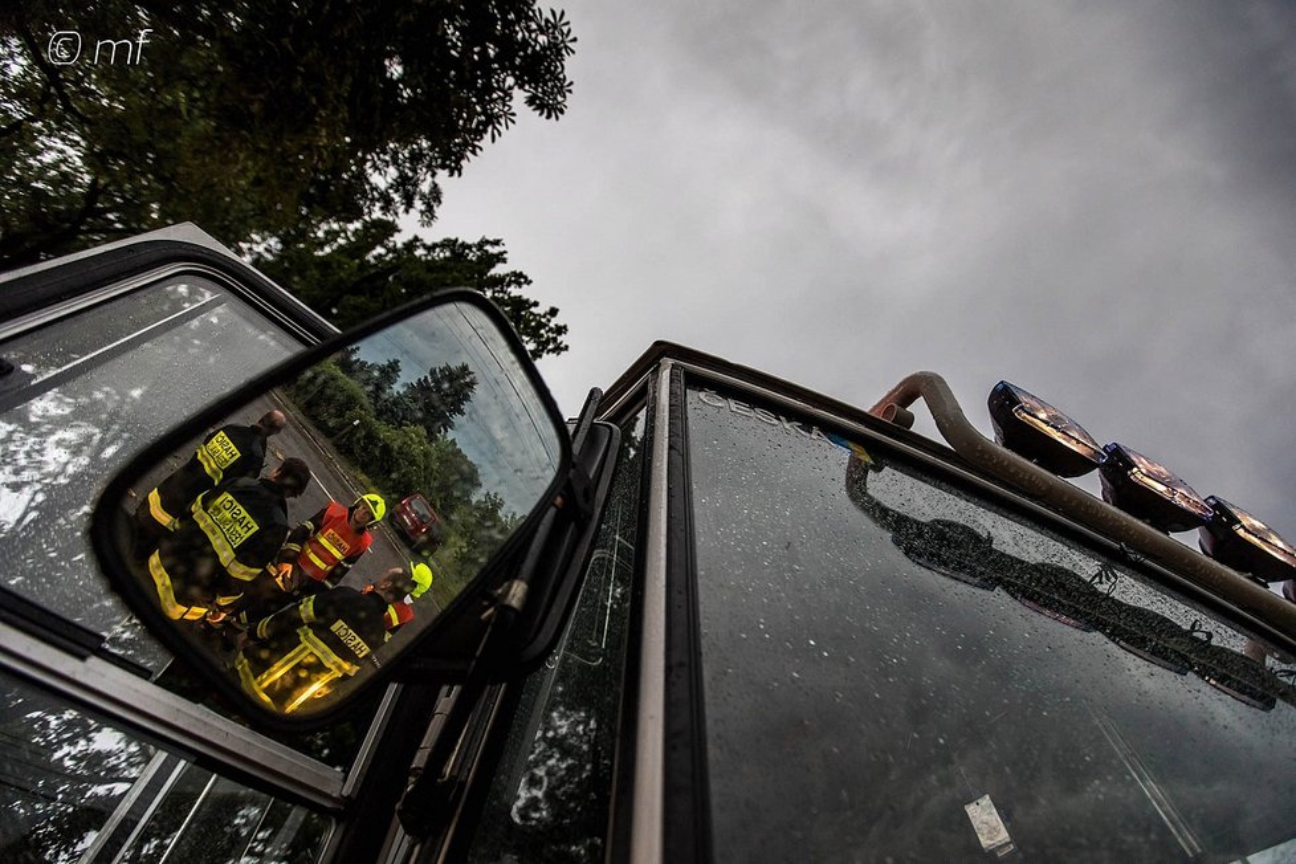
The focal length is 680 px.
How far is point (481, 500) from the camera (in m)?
0.683
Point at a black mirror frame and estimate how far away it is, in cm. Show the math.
Position in the image: (237, 400)
Endpoints: (138, 615), (536, 373)
Size in pixels = sqrt((536 - 138)**2 + (615 - 373)**2) = 466 px
True size ~ 32.8 cm
Depth = focal length * true size / size in pixels = 680 * 32.8 / 466 = 47.9 cm
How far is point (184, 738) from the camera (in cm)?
59.8
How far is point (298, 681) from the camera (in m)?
0.510
